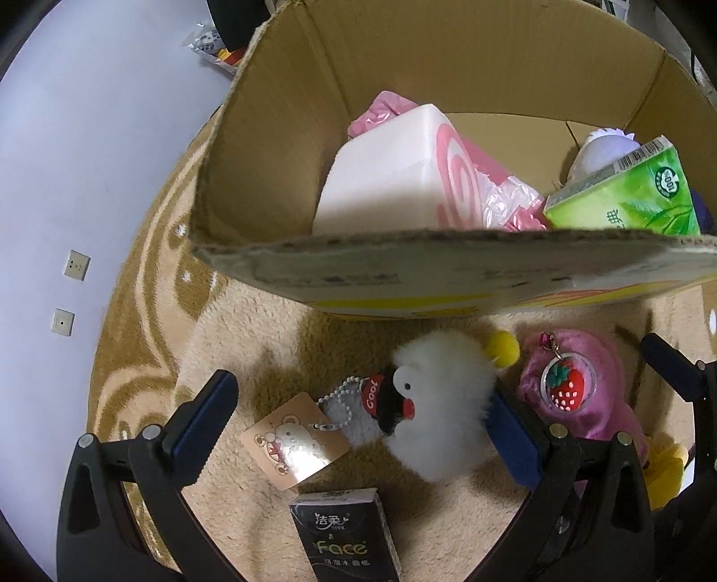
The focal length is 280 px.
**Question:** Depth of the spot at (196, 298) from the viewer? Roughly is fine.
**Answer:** The estimated depth of the spot at (196, 298) from the camera is 18cm.

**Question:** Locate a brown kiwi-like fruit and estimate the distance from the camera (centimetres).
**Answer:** I can't see the brown kiwi-like fruit here.

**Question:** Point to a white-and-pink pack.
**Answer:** (390, 175)

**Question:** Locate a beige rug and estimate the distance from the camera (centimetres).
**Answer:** (251, 331), 15cm

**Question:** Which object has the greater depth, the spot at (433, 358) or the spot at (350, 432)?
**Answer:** In this photo, of the spot at (433, 358) and the spot at (350, 432), the more distant one is the spot at (350, 432).

